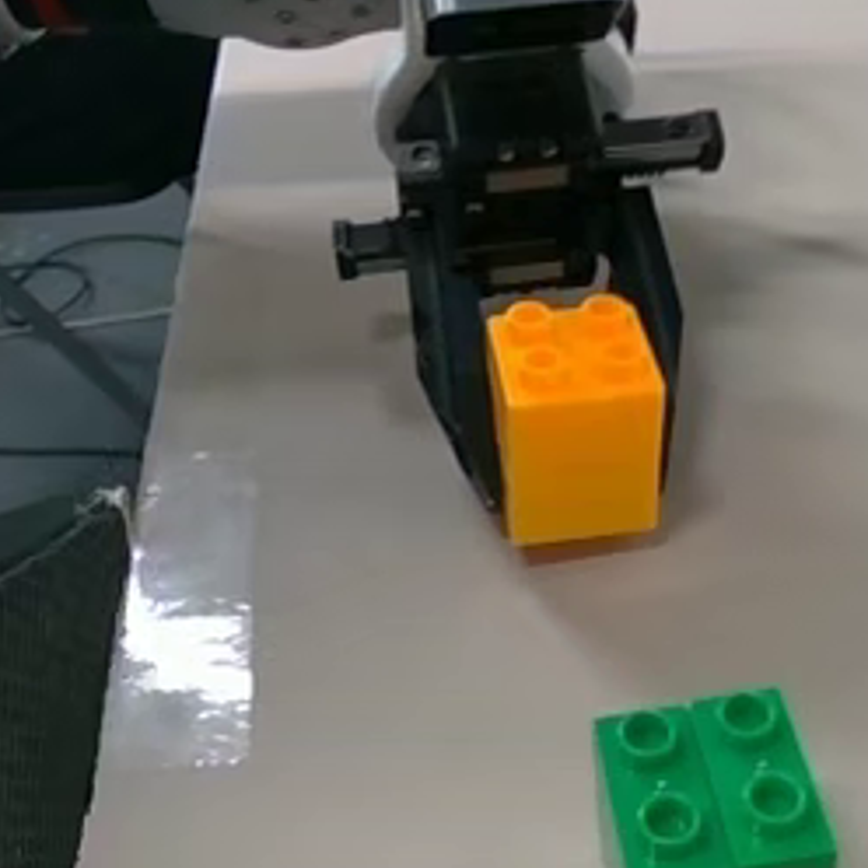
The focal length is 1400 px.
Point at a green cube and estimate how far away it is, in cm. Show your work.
Position in the image: (670, 862)
Endpoints: (604, 842), (717, 818)
Size in pixels = sqrt((717 - 604)**2 + (842 - 818)**2) = 116 px
Actual size ~ 1.7 cm
Distance = focal length * actual size / size in pixels = 1400 * 1.7 / 116 = 20.5 cm
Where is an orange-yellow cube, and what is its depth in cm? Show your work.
Position in the image: (575, 369)
Endpoints: (570, 311), (595, 537)
Size in pixels = sqrt((595 - 570)**2 + (537 - 311)**2) = 227 px
Actual size ~ 4.6 cm
Distance = focal length * actual size / size in pixels = 1400 * 4.6 / 227 = 28.4 cm
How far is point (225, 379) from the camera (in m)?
0.357
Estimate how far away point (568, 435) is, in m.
0.264
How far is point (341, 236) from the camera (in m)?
0.333
